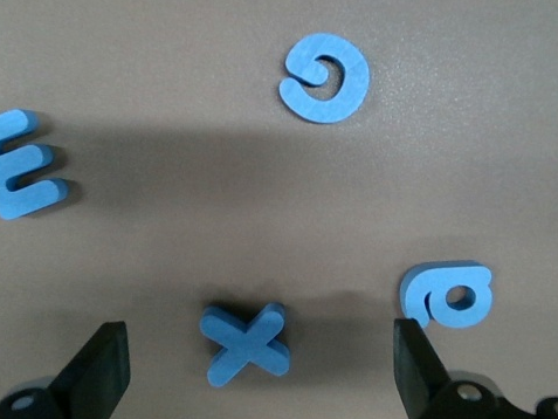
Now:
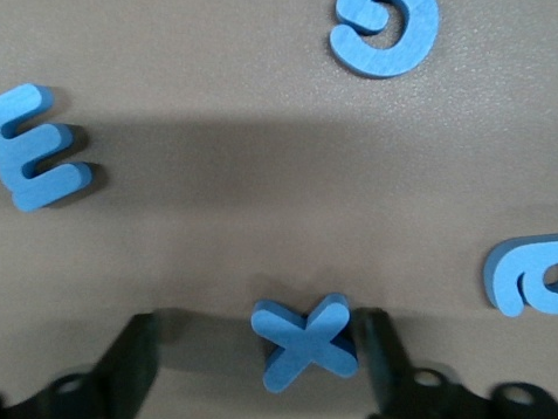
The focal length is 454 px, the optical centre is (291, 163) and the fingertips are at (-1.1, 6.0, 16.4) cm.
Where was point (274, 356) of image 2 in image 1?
[218, 355]
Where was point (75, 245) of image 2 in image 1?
[48, 251]
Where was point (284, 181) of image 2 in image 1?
[235, 204]
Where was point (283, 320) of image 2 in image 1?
[228, 325]
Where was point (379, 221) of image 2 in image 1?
[314, 243]
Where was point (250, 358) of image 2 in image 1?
[198, 356]
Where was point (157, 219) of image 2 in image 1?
[123, 231]
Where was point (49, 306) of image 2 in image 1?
[21, 305]
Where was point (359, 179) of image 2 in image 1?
[299, 207]
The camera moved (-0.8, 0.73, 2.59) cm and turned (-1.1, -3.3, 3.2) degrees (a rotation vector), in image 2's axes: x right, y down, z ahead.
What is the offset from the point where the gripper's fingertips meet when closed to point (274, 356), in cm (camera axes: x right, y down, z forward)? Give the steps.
In image 1: (218, 355)
Lens distortion: small
With the camera's turn undone = (218, 355) rotated by (1.1, 3.3, -3.2) degrees = (255, 347)
Shift in x = 255 - 274 = -19 px
Pixels from centre = 255 - 291 = -36 px
Depth = (focal length * move right - pixels from centre * move ahead) / shift = (454 * (-0.8) - (-36) * 2.59) / (-19) = (-363.2 - (-93.24)) / (-19) = -269.96 / (-19) = 14.2 cm
Right of the camera = (x - centre x) * depth / focal length = (274 - 291) * 14.2 / 454 = -0.5 cm
Down from the camera = (y - centre y) * depth / focal length = (356 - 163) * 14.2 / 454 = 6.0 cm
From the fingertips = (right, down, depth) - fingertips = (-0.5, 6.0, 14.2) - (-1.1, 6.0, 16.4) = (0.6, 0.0, -2.2) cm
If I closed now, would that point be between the fingertips? yes
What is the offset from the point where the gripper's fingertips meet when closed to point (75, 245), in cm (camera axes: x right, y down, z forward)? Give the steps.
In image 1: (48, 251)
Lens distortion: small
With the camera's turn undone = (48, 251) rotated by (1.1, 3.3, -3.2) degrees = (86, 252)
Shift in x = 86 - 75 = 11 px
Pixels from centre = 86 - 291 = -205 px
Depth = (focal length * move right - pixels from centre * move ahead) / shift = (454 * (-0.8) - (-205) * 2.59) / 11 = (-363.2 - (-530.95)) / 11 = 167.75 / 11 = 15.2 cm
Right of the camera = (x - centre x) * depth / focal length = (75 - 291) * 15.2 / 454 = -7.2 cm
Down from the camera = (y - centre y) * depth / focal length = (245 - 163) * 15.2 / 454 = 2.7 cm
From the fingertips = (right, down, depth) - fingertips = (-7.2, 2.7, 15.2) - (-1.1, 6.0, 16.4) = (-6.1, -3.3, -1.2) cm
If I closed now, would that point be between the fingertips? no
